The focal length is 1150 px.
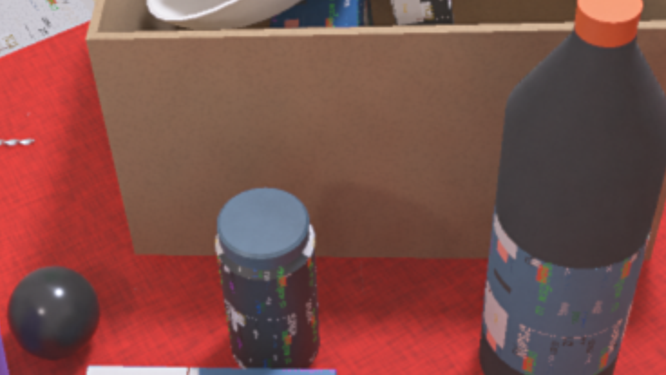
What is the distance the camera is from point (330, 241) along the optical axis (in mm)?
871

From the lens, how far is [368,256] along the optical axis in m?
0.88

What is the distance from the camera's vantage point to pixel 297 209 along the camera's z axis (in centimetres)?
73.4

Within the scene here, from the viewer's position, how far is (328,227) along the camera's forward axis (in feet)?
2.82

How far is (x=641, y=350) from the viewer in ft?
2.71

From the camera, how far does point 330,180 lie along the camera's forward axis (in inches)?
32.30

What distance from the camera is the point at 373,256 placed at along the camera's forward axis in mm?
882

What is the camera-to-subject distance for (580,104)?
0.61 m

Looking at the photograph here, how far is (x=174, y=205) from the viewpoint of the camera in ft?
2.77
